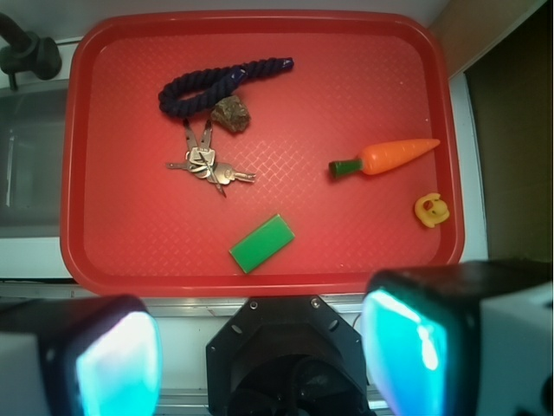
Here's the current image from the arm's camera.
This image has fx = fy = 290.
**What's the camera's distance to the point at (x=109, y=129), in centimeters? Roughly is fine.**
29

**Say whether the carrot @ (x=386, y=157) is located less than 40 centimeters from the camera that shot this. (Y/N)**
Y

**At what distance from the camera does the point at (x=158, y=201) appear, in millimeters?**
288

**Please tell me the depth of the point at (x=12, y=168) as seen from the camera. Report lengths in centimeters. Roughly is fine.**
29

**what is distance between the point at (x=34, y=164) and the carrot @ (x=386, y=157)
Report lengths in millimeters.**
376

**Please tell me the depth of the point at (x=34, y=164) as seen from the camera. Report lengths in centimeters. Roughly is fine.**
29

